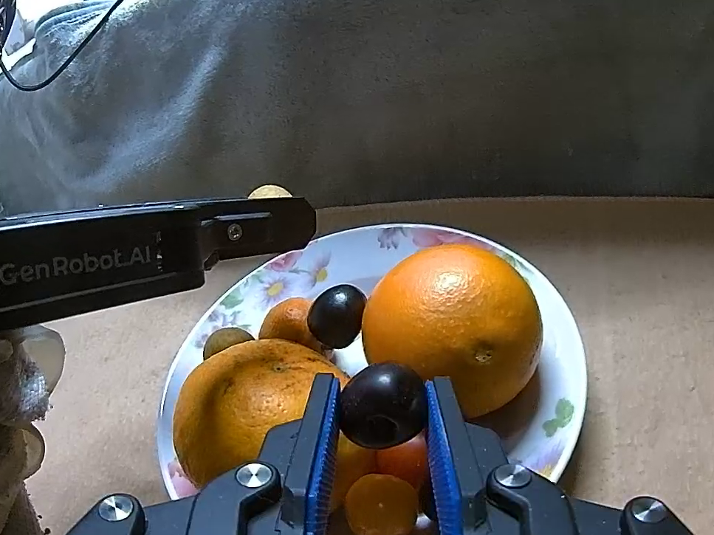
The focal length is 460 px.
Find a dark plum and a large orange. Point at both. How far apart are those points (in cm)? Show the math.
Dark plum: pixel (383, 399), depth ≈ 11.2 cm
Large orange: pixel (453, 309), depth ≈ 13.7 cm
Offset across the image ≈ 3.0 cm
Depth offset = 13.7 − 11.2 = 2.5 cm
Total distance = √(offset across the image² + depth offset²) = √(3.0² + 2.5²) = 3.9 cm
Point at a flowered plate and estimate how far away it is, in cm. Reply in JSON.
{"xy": [540, 426], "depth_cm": 14.7}
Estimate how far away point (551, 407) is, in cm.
15.0
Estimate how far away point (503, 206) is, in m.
0.25
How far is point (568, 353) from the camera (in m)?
0.16
